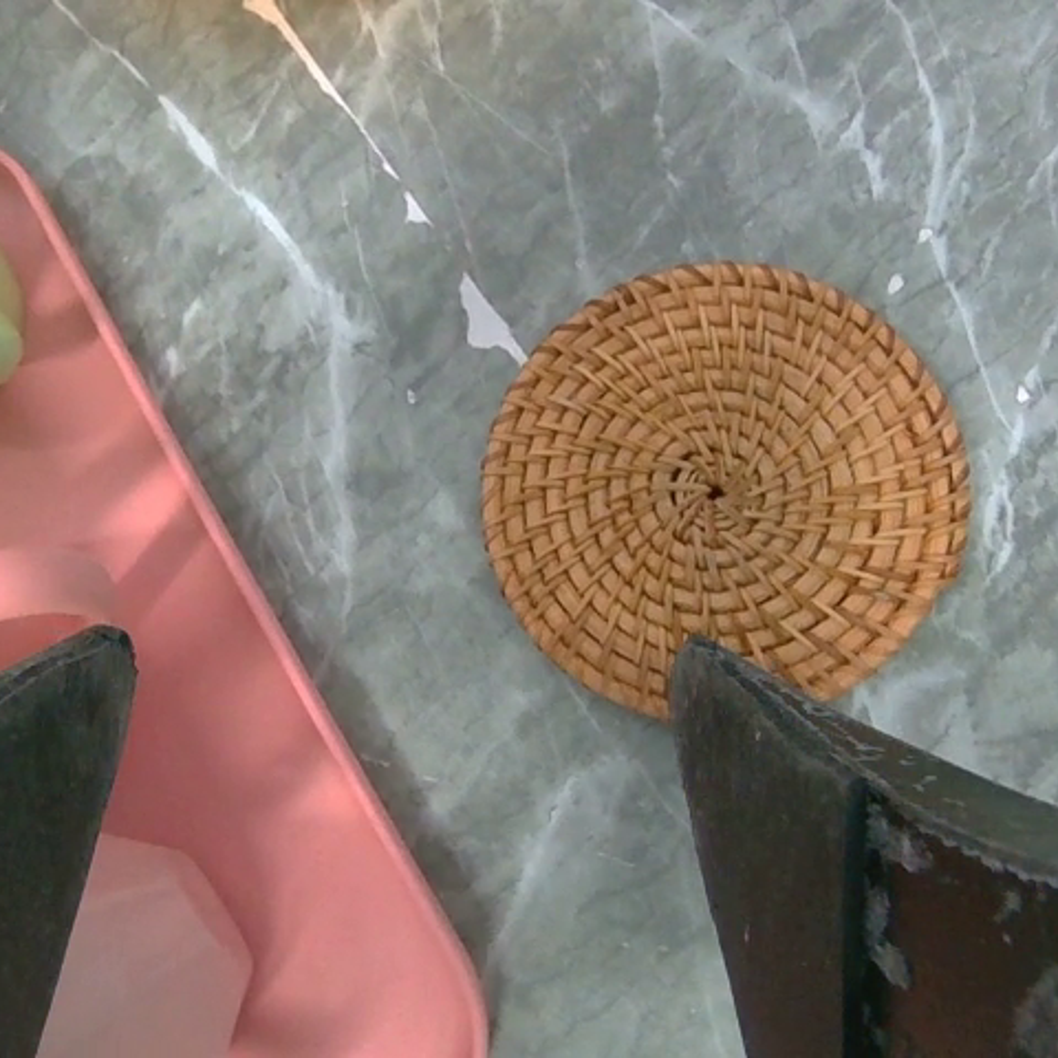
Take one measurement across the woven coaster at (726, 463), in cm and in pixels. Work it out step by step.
Actual span ≈ 10.7 cm
Edge pixels: (482, 513), (964, 457)
Apparent span = sqrt((964 - 482)^2 + (513 - 457)^2) = 485 px
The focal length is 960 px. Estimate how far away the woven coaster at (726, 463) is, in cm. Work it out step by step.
Depth = focal length * actual span / apparent span = 960 * 10.7 / 485 = 21.2 cm
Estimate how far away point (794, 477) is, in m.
0.215
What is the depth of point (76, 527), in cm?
26.5
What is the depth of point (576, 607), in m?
0.223
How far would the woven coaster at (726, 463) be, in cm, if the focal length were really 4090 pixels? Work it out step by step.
Depth = focal length * actual span / apparent span = 4090 * 10.7 / 485 = 90.2 cm
